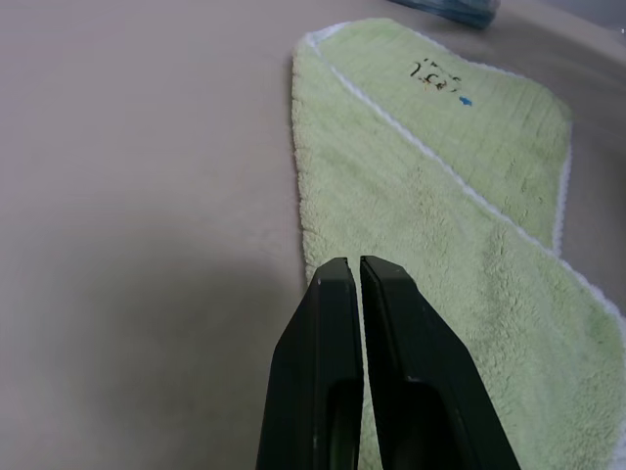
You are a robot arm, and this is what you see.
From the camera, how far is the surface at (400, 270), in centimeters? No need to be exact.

Roughly 8 cm.

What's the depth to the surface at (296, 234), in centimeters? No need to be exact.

18 cm.

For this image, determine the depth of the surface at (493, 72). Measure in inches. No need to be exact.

Looks like 13 in.

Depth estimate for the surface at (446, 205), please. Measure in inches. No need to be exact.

Approximately 8 in.

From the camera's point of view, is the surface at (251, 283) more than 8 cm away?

Yes.

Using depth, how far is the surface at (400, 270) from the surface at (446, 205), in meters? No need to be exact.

0.13 m

